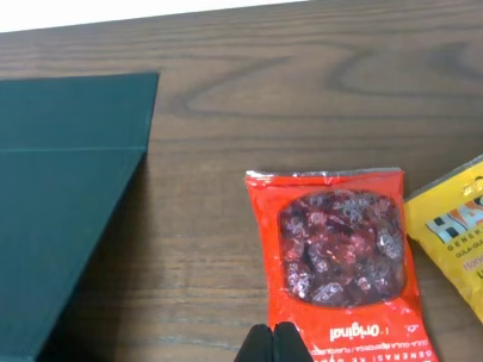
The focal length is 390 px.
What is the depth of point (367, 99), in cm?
31.2
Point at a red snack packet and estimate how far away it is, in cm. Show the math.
Location: (344, 291)
Endpoints: (268, 317), (416, 285)
Size in pixels = sqrt((416 - 268)^2 + (317 - 285)^2) = 151 px
Real size: about 9.5 cm
Distance from the camera = focal length * real size / size in pixels = 390 * 9.5 / 151 = 24.5 cm
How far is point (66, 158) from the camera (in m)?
0.32
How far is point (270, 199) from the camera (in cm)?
26.2
